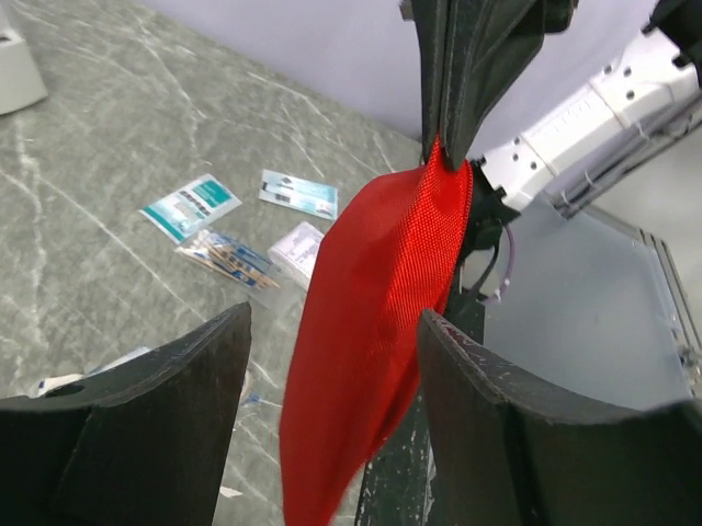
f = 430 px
[request] Does the white plaster packet near (x=201, y=202) appear on the left or right relative to the tool tip?
[reply] left
